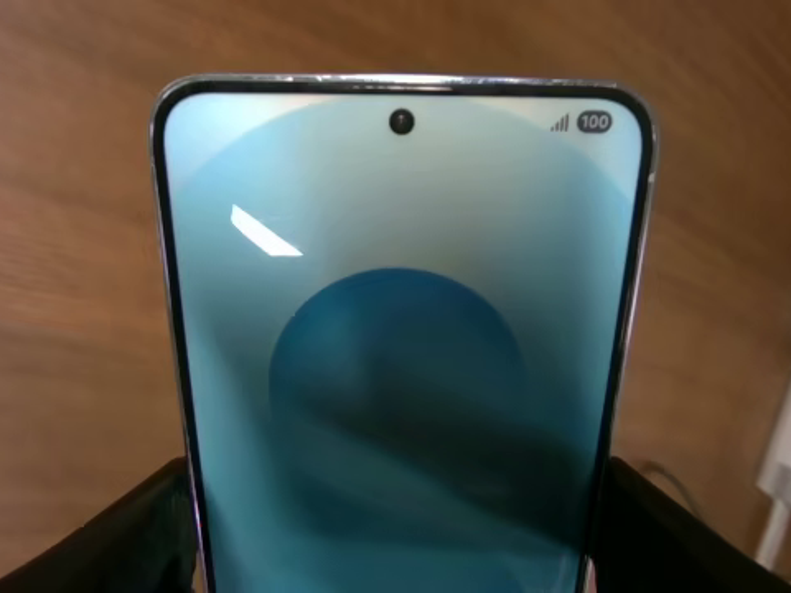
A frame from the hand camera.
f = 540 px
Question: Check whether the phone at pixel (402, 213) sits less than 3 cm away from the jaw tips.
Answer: nope

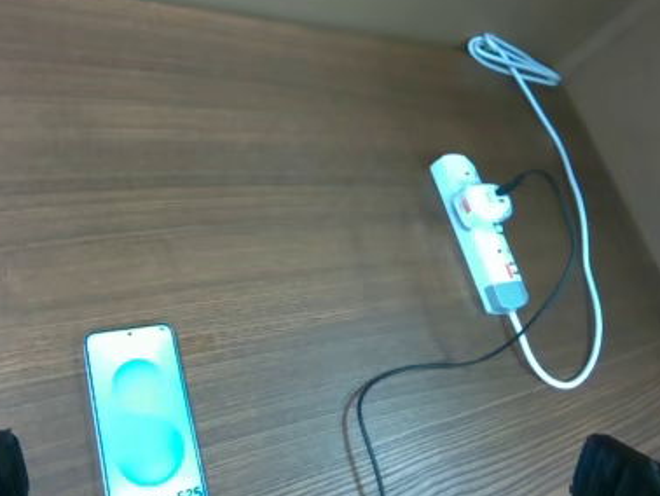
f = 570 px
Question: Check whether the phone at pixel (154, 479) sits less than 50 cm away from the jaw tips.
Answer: yep

